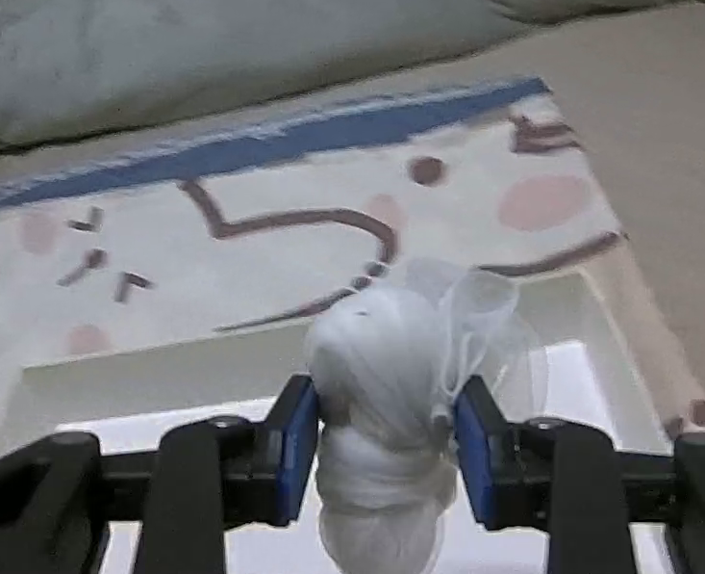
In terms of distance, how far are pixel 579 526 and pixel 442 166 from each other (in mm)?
452

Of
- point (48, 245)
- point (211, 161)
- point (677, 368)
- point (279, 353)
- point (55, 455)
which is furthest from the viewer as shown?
point (211, 161)

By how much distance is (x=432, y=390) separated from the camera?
13.2cm

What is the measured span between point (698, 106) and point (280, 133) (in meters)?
0.357

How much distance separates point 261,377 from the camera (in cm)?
38.6

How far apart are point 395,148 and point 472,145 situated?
0.193ft

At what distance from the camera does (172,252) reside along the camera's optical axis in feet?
1.624

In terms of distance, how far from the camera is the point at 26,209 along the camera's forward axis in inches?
21.44

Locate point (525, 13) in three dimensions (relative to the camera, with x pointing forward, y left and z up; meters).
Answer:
(0.663, -0.172, 0.271)

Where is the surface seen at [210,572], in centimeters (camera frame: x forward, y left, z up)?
(6.4, 1.4, -2.8)

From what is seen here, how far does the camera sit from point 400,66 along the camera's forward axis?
2.197 ft

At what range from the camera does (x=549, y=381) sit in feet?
1.179

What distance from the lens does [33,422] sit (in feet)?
1.251

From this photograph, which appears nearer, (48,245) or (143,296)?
(143,296)

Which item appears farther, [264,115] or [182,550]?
[264,115]

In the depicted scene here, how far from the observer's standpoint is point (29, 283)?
1.631 feet

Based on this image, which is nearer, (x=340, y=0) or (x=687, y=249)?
(x=687, y=249)

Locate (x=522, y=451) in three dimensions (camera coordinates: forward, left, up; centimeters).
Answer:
(10.2, -2.5, -2.5)

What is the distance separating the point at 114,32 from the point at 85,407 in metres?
0.439

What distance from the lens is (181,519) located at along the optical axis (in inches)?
2.90

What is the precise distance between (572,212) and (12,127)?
1.907 ft

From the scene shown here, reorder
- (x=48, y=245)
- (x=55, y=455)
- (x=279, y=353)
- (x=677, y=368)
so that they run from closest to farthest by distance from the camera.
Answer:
(x=55, y=455), (x=677, y=368), (x=279, y=353), (x=48, y=245)

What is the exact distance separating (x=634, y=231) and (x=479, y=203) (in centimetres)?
10.7
